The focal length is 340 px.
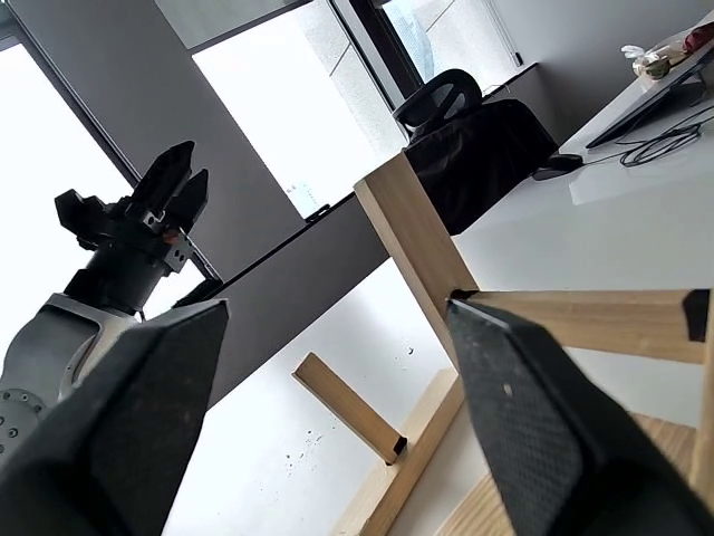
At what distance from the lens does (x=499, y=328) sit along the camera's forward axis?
0.235ft

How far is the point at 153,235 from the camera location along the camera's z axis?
0.845 ft

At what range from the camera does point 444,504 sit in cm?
25.5

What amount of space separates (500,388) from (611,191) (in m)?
0.59

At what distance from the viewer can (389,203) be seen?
213mm

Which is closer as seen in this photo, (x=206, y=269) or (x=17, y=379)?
(x=17, y=379)

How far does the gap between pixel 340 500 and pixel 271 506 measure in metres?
0.10

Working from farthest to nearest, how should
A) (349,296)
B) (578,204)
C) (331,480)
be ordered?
(349,296) → (578,204) → (331,480)

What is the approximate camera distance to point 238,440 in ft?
1.86

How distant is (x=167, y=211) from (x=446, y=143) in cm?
84.6

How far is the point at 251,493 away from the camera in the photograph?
16.41 inches

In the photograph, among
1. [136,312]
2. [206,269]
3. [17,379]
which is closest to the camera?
[17,379]

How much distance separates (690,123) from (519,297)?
0.65 meters

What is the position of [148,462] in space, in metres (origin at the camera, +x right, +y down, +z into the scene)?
(-0.038, 0.033, 0.065)

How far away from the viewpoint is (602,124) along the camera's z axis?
2.729 ft

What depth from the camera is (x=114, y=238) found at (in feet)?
0.81

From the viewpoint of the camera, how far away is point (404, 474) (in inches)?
11.27

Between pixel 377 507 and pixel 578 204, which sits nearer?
pixel 377 507

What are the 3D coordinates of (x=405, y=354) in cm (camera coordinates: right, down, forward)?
(8.4, 9.3, 47.5)

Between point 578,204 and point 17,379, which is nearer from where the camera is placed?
point 17,379

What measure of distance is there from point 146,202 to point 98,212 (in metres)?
0.04

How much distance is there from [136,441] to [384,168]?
0.635 feet

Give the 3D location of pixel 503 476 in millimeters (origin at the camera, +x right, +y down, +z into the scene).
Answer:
(35, 41, 74)
